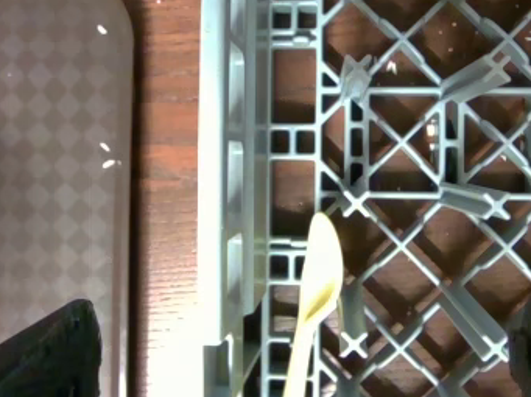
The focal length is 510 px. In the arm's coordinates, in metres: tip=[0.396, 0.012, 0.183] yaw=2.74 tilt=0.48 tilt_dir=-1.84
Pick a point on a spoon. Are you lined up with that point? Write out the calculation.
Spoon: at (323, 260)
Spot straight below the gripper: (321, 241)
Error right in the image ≈ 0.001 m
Error up in the image ≈ -0.009 m
Image right, in the arm's axes = (cos(yaw), sin(yaw)) = (cos(2.74), sin(2.74)) = (-0.920, 0.391)
Image up, in the arm's axes = (-sin(yaw), cos(yaw)) = (-0.391, -0.920)
Move = error right * image right + error up * image up = 0.001 * (-0.920, 0.391) + (-0.009) * (-0.391, -0.920) = (0.003, 0.009) m
New position = tip + move = (0.396, 0.012) + (0.003, 0.009) = (0.399, 0.021) m
Length of the move = sqrt(0.003^2 + 0.009^2) = 0.009 m
Lined up (within 0.02 m)? 0.009 < 0.02, so yes
